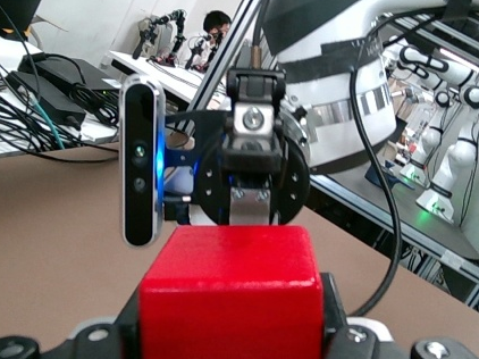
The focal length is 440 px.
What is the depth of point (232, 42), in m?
1.25
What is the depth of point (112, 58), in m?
2.11
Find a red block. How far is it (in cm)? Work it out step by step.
Location: (230, 294)
Edge pixels: (140, 311), (321, 311)
Span in the image = 321 − 140 = 181 px
Actual span ≈ 4.8 cm
Distance from the camera = focal length × actual span / span in the image = 440 × 4.8 / 181 = 11.7 cm
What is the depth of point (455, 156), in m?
2.31
